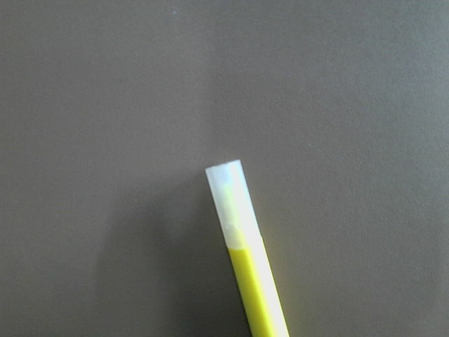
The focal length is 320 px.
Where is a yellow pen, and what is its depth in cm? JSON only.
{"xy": [226, 180], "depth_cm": 13.5}
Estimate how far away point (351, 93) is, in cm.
14.5
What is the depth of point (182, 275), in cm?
14.8
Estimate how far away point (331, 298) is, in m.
0.149
